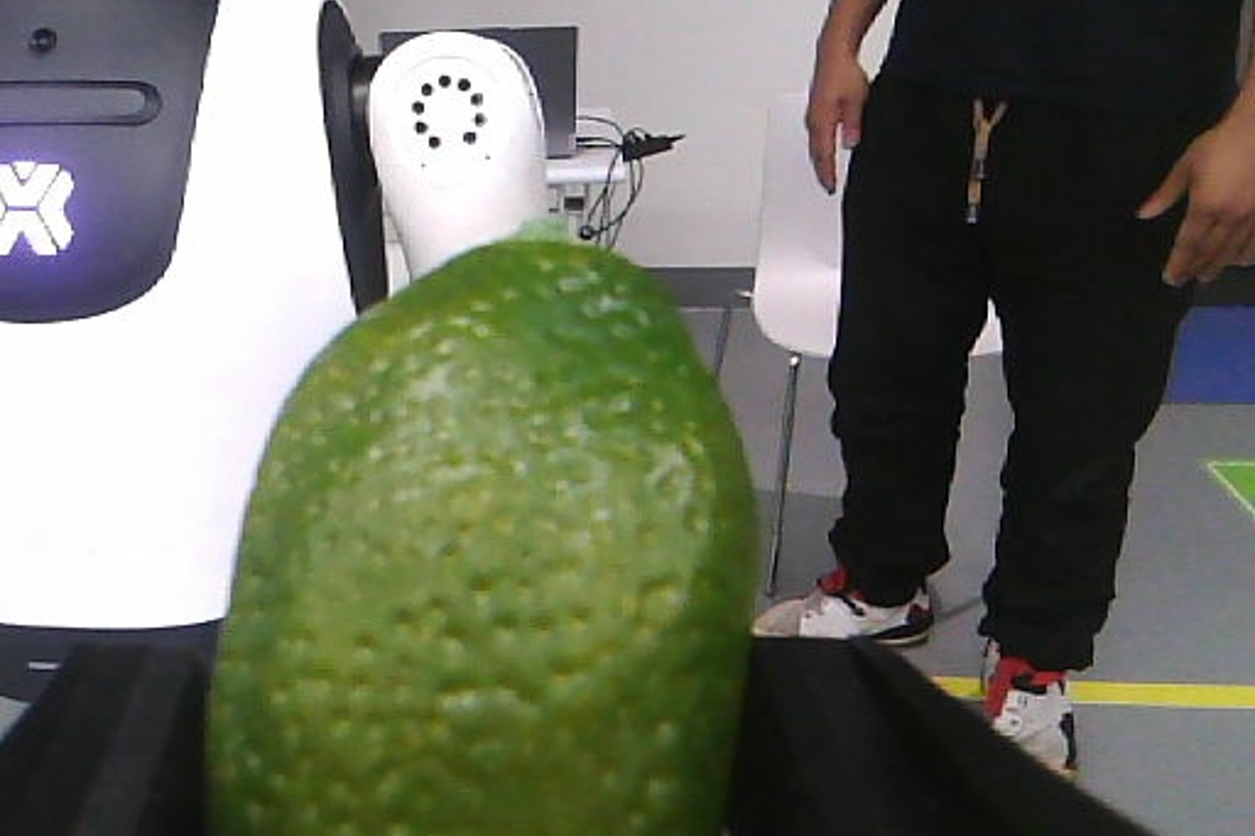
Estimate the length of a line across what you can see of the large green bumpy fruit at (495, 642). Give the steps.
Real size ≈ 4.5 cm
Opposite edges: (229, 616), (744, 668)
Size in pixels = √((744 - 229)² + (668 - 616)²) = 518 px
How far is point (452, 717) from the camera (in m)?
0.095
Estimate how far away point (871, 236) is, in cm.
172.3
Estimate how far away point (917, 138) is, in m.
1.593
